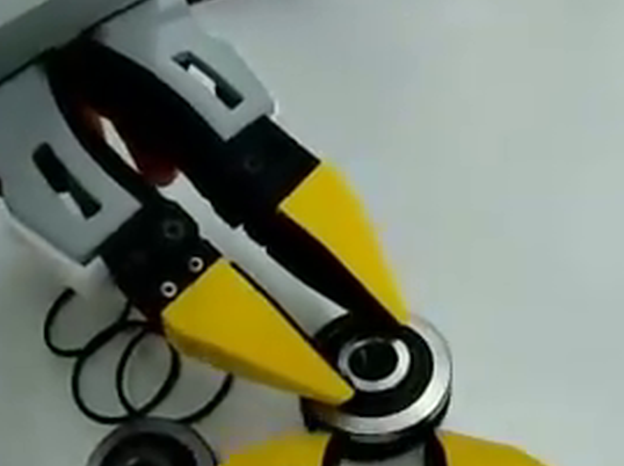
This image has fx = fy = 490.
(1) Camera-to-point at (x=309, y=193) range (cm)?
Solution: Around 12.9 cm
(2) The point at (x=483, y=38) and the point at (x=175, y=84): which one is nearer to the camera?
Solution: The point at (x=175, y=84)
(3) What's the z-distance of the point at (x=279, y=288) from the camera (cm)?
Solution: Around 18.1 cm
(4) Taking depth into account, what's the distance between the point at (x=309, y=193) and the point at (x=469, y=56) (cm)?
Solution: Around 23.7 cm
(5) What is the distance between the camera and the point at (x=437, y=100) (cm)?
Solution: Around 26.7 cm
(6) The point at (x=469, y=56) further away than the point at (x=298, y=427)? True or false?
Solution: True
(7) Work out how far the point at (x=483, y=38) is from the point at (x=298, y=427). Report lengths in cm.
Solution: Around 31.2 cm
